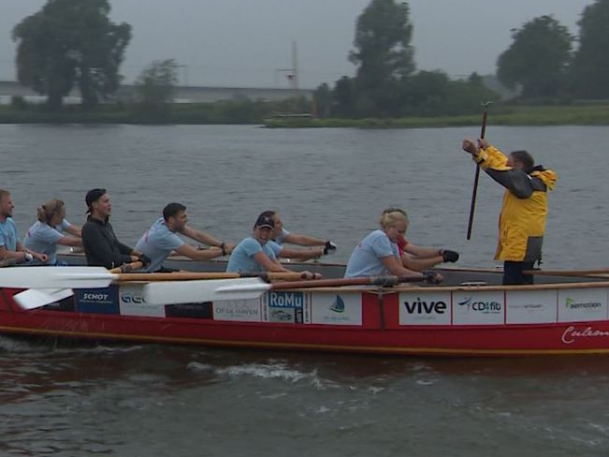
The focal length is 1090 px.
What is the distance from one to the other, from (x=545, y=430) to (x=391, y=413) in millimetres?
1385

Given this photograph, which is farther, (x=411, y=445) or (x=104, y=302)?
(x=104, y=302)

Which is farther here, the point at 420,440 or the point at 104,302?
the point at 104,302

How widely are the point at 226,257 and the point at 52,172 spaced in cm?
2810

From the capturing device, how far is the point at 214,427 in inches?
388

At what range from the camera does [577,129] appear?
228 feet

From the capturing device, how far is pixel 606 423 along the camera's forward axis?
9.97 metres

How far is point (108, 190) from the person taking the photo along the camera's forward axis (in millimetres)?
33628

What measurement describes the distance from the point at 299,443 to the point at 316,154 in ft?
135

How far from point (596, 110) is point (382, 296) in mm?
71467

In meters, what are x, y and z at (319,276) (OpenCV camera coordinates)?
(0.16, 0.50, 11.50)

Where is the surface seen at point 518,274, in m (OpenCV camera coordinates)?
(2.26, 0.49, 11.70)

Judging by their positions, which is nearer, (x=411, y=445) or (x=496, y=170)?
(x=411, y=445)

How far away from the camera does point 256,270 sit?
1195cm

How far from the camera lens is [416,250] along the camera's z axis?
39.9 feet

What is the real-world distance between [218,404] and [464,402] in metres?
2.34

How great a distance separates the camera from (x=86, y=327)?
12.1m

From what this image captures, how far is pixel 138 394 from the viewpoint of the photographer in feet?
35.4

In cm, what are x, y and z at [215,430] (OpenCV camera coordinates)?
(-79, 180, 977)

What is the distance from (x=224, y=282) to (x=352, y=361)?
1.66 metres

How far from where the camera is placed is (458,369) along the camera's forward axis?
447 inches
